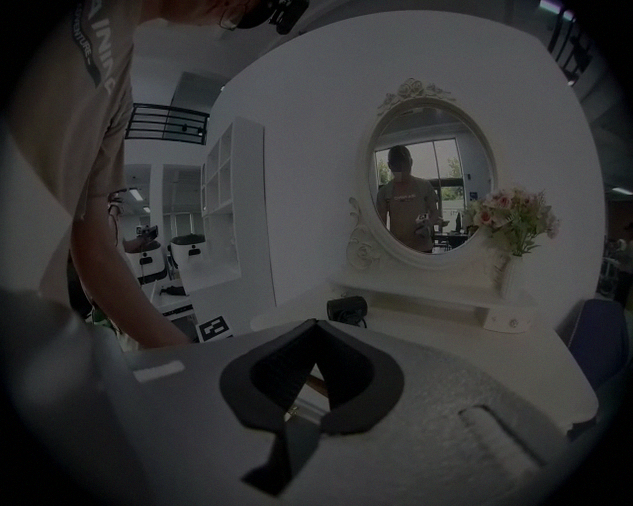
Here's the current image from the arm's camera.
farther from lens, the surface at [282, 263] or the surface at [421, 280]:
the surface at [282, 263]
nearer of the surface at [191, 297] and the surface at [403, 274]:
the surface at [403, 274]
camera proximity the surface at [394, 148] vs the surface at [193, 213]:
the surface at [394, 148]
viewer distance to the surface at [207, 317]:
0.743 metres
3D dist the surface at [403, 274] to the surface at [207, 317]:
1.059 metres
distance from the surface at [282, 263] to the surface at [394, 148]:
0.891 metres
